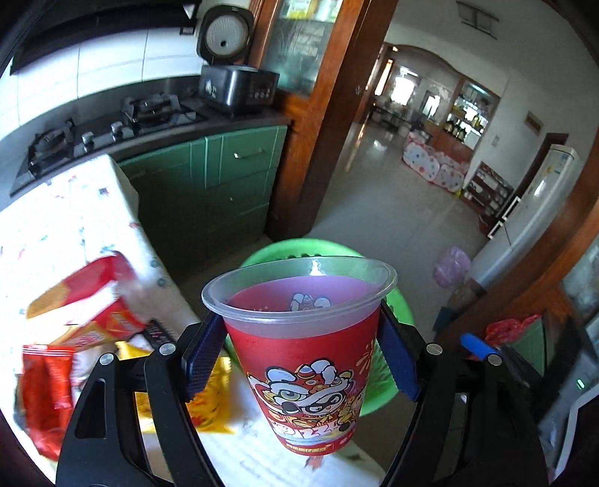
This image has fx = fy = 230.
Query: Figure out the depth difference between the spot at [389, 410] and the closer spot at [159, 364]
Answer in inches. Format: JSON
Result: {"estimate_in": 29.5}
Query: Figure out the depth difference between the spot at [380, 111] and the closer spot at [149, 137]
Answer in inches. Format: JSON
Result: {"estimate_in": 163.4}
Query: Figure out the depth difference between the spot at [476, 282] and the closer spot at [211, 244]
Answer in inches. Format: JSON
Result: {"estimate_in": 10.3}
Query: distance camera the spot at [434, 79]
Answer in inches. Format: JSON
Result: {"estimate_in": 130.3}
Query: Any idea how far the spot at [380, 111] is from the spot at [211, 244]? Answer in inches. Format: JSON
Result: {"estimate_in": 209.3}
